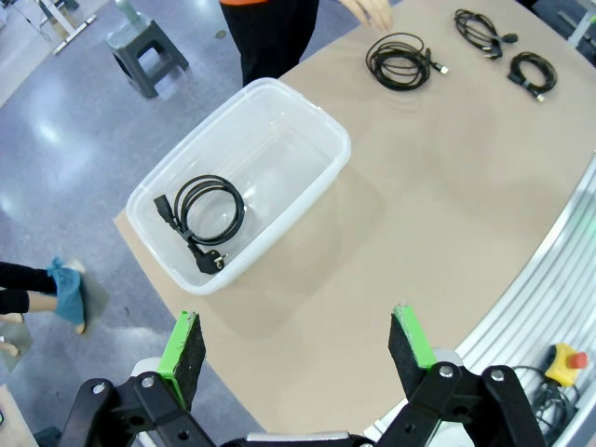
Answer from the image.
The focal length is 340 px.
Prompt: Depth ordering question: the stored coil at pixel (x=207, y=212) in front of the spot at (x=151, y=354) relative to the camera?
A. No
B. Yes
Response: B.

